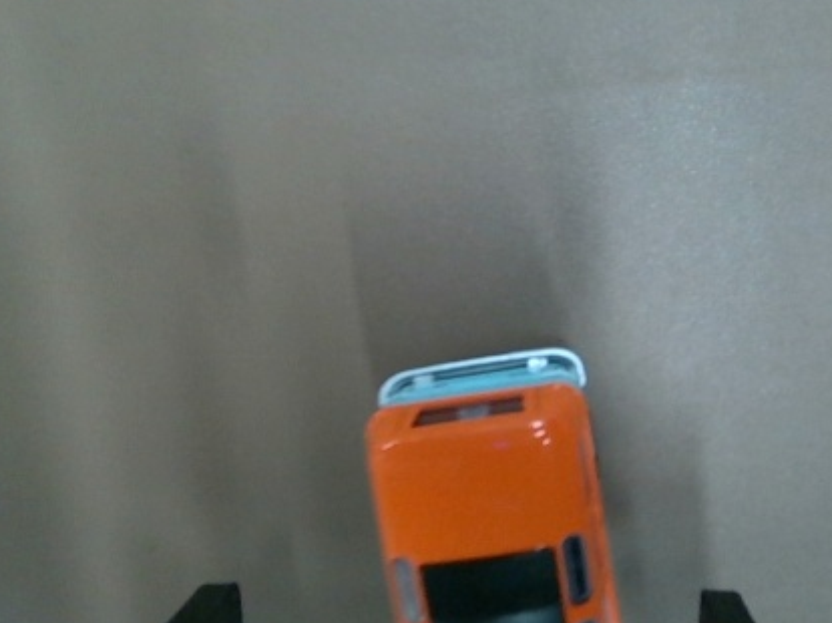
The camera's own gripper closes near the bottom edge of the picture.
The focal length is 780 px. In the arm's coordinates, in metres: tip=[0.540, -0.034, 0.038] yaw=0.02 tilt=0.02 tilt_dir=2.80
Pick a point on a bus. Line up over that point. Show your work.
Bus: pixel (495, 587)
Going straight down, the gripper lands at: (478, 609)
Gap right in the picture ~ 0.005 m
Gap up in the picture ~ 0.011 m
Picture right, in the arm's axes = (cos(yaw), sin(yaw)) = (cos(0.02), sin(0.02)) = (1.000, 0.020)
Picture up, in the arm's axes = (-sin(yaw), cos(yaw)) = (-0.020, 1.000)
Move = gap right * picture right + gap up * picture up = 0.005 * (1.000, 0.020) + 0.011 * (-0.020, 1.000) = (0.005, 0.011) m
New position = tip + move = (0.540, -0.034) + (0.005, 0.011) = (0.545, -0.023) m
Length of the move = sqrt(0.005**2 + 0.011**2) = 0.012 m
Already lined up (within 0.02 m)? 0.012 < 0.02, so yes
